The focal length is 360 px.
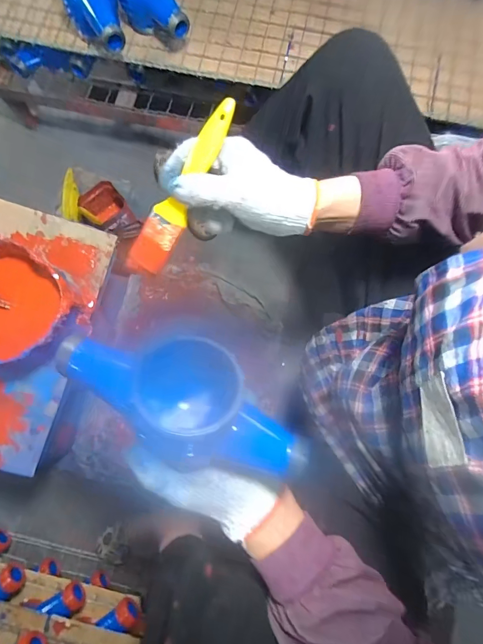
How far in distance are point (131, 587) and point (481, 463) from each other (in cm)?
73.0

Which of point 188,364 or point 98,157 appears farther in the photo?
point 98,157

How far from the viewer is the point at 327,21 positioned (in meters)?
0.698

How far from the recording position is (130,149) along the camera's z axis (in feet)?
2.875

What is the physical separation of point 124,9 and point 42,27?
0.168 meters

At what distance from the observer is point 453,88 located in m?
0.660

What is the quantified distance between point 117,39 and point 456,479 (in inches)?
30.44

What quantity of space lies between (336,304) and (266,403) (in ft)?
0.852

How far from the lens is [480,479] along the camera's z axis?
21.0 cm

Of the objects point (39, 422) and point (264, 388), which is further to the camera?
point (264, 388)

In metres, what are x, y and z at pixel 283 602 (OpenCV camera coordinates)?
(0.034, 0.228, 0.282)

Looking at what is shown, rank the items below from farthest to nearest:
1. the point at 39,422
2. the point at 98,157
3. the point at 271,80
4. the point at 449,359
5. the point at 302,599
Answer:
the point at 98,157 → the point at 271,80 → the point at 39,422 → the point at 302,599 → the point at 449,359

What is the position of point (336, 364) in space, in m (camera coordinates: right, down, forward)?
(0.130, 0.060, 0.498)

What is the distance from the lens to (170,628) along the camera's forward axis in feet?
0.930

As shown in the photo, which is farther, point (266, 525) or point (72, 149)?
point (72, 149)

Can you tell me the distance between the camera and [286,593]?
0.927 ft

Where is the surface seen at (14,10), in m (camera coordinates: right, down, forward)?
(-0.429, -0.584, 0.676)

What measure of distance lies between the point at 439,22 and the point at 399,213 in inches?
22.59

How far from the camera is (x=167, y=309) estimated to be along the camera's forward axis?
0.767 meters

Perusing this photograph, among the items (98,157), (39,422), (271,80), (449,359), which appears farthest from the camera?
(98,157)

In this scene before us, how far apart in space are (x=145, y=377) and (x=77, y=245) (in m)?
0.302

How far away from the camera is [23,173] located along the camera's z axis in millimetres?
849

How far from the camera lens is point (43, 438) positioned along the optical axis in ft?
1.635
